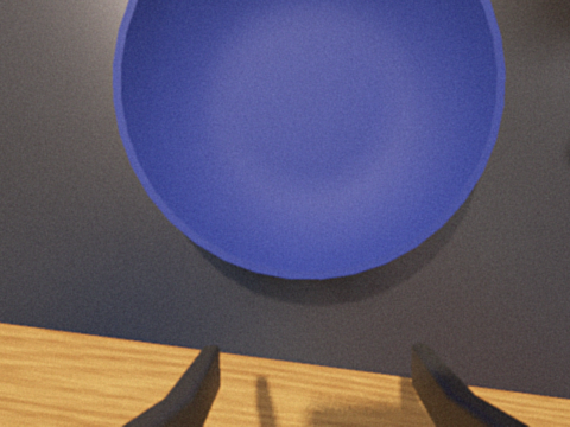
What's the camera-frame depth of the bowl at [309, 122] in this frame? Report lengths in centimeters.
Approximately 15.3 cm.
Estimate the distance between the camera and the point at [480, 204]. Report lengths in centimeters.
It's 15.5 cm away.
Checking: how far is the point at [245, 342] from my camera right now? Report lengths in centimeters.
Close to 16.4 cm.
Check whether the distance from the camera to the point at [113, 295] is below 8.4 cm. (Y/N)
N
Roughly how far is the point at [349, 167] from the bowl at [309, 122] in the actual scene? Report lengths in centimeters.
They're about 2.6 cm apart.
